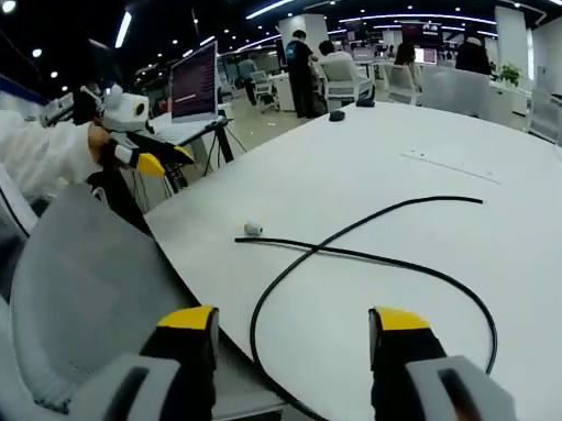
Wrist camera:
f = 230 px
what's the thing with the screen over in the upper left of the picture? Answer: it's an open laptop with a dark screen full of text.
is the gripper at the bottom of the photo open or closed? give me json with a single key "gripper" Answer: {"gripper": "open"}
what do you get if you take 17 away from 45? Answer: 45 minus 17 is 28.
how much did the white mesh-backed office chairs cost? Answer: can't tell from a photo
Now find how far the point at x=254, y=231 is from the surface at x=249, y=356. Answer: about 220 millimetres
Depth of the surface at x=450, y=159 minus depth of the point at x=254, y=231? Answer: about 68 millimetres
